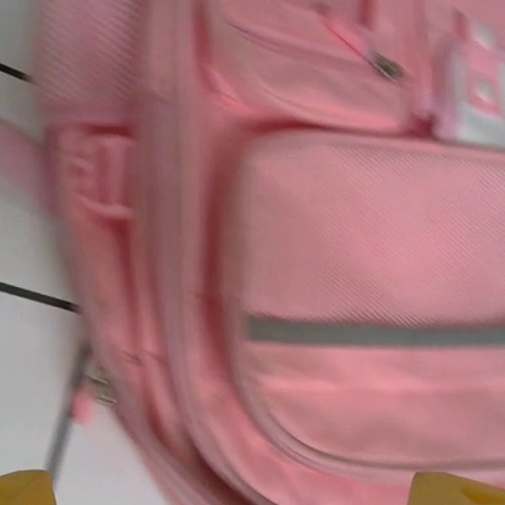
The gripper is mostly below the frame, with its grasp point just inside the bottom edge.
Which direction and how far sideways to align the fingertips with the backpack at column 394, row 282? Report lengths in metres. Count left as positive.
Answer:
-0.069
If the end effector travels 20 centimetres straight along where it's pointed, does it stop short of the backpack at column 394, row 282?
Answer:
No.
